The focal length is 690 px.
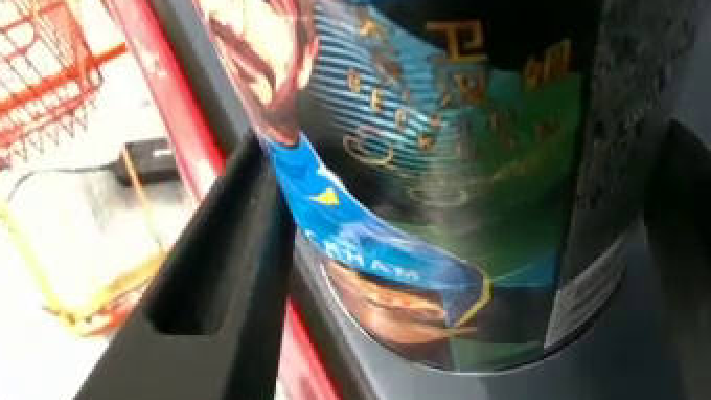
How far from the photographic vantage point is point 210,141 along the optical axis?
0.280 m

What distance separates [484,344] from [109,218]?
1.350m

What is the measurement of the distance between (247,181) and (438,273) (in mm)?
34

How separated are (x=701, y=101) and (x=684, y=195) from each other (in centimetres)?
17.6

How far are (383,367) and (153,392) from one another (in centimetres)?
14.8

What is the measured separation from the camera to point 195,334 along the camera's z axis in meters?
0.092

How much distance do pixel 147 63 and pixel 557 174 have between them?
0.279 meters

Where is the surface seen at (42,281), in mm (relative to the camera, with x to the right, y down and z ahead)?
(-558, 144, 1311)

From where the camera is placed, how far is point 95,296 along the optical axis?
1.302 metres

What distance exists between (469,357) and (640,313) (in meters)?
0.117

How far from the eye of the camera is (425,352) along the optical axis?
123 mm

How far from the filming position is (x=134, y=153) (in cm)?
140.4

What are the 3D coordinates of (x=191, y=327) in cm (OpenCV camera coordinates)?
(-2.1, 1.6, 9.3)

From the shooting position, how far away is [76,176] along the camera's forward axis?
1.433 meters

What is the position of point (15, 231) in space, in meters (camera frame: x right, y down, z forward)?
(-0.643, 0.056, 1.384)

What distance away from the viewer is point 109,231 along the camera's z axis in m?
1.360

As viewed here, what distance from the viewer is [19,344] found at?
1.288 meters

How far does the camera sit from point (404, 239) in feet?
0.295
